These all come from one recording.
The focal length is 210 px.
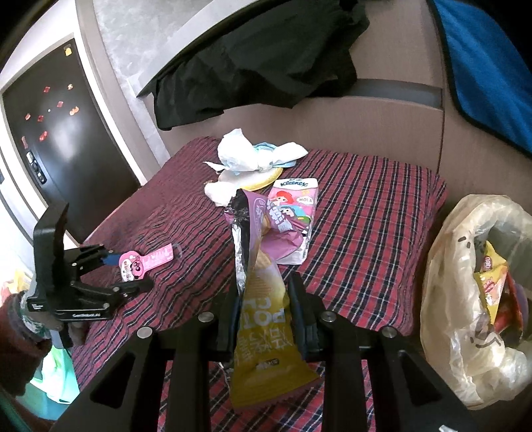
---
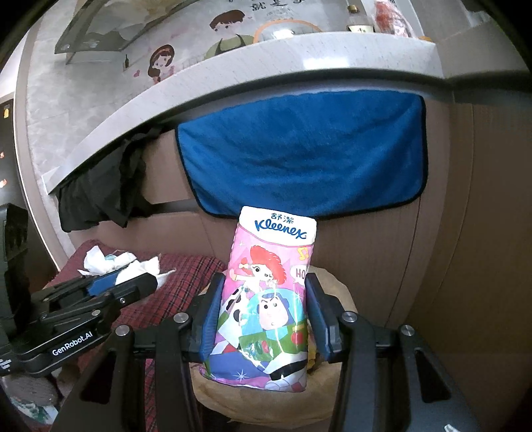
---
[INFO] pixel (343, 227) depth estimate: 291 mm
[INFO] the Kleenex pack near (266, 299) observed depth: 93 mm
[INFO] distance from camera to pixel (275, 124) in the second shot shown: 236 mm
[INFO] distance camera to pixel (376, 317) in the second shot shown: 371 mm
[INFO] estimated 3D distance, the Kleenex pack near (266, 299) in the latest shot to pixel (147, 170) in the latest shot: 360 mm
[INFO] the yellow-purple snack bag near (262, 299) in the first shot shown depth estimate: 95 mm
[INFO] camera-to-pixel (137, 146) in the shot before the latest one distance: 695 mm
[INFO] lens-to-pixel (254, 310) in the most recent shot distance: 89 mm
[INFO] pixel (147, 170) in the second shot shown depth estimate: 337 mm
